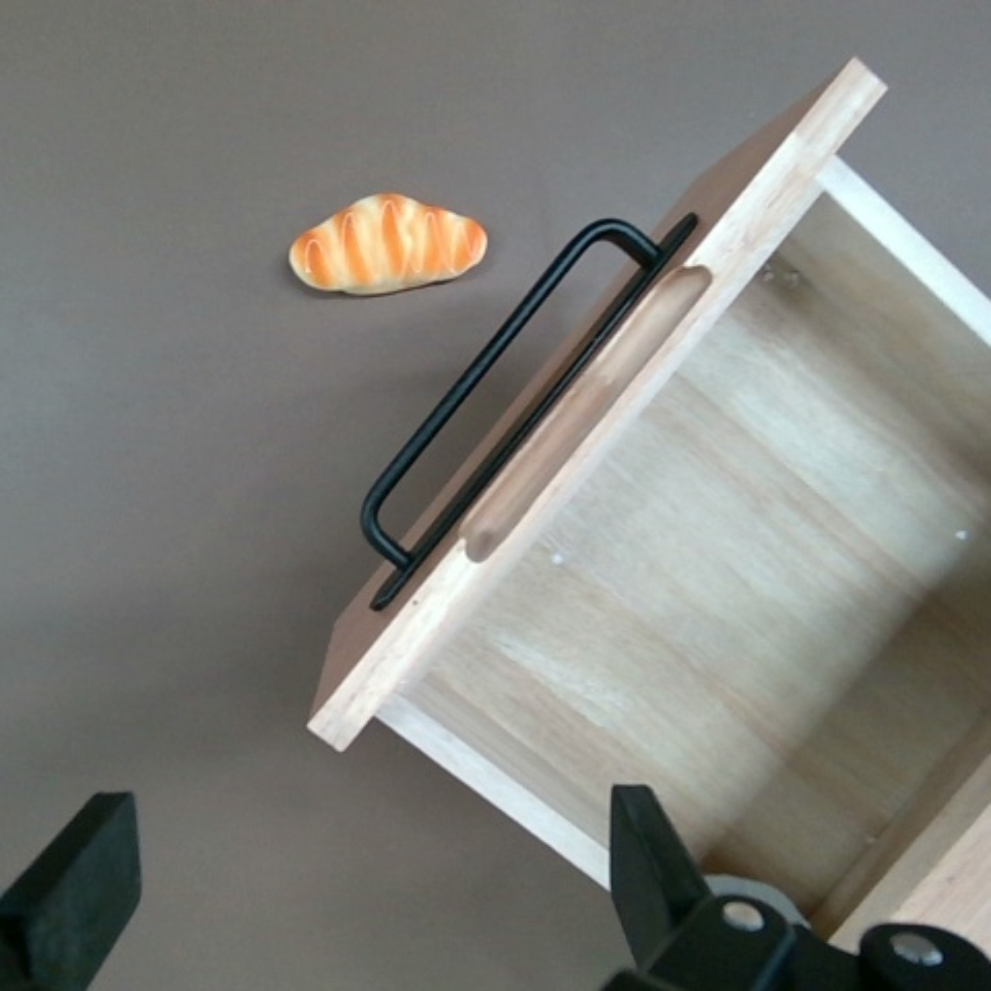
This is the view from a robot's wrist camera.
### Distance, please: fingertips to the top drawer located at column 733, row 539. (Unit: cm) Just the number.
28.3

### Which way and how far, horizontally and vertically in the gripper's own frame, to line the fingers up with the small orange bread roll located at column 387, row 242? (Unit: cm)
left 1.4; up 16.5

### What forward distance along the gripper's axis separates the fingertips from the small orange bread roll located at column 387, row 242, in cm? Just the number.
40.7

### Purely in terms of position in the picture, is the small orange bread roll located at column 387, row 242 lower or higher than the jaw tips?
higher

